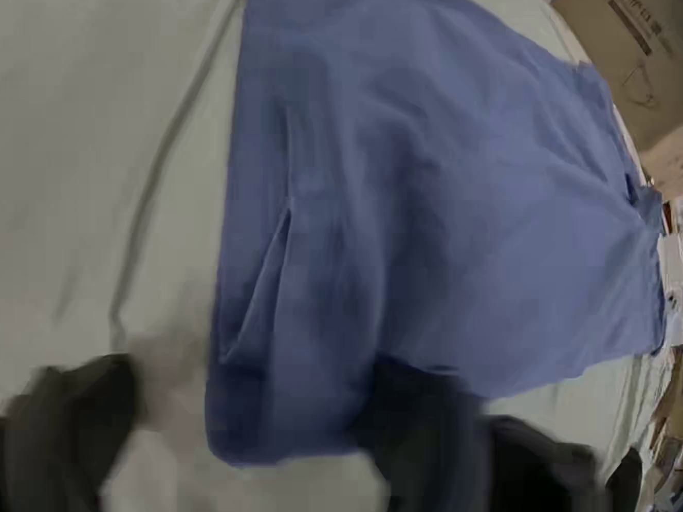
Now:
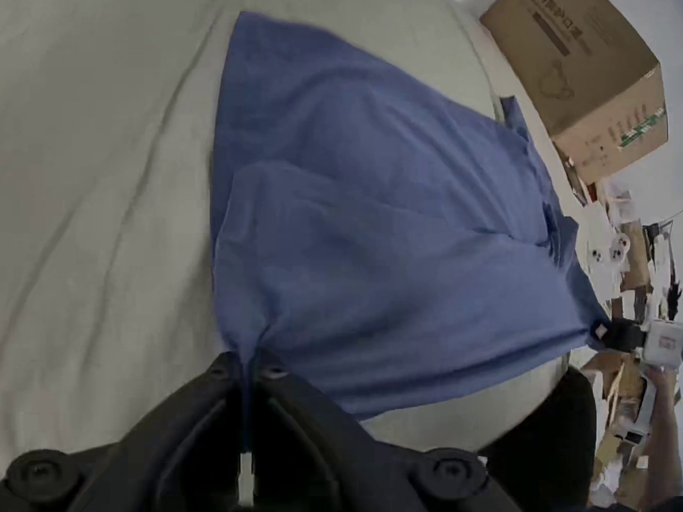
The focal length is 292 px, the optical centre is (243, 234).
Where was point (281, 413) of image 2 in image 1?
on the gripper
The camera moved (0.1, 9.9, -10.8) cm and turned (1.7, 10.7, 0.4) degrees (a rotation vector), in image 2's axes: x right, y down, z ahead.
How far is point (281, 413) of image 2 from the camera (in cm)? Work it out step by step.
Match in image 1: it moves with the camera, so can't triangulate
Depth: about 7.0 cm
